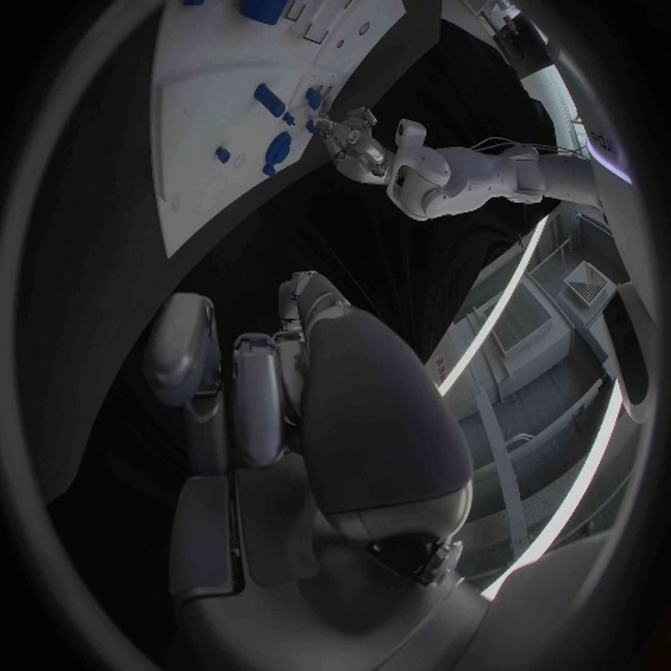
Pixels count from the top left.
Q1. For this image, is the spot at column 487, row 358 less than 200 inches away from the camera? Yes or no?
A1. yes

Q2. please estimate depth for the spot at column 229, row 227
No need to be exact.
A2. approximately 37 centimeters

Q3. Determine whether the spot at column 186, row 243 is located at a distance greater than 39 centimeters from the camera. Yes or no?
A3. no

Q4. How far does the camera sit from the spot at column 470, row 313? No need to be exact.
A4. approximately 221 centimeters

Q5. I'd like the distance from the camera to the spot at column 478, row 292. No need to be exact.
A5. approximately 219 centimeters

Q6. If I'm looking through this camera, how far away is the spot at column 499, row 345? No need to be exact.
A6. approximately 177 centimeters

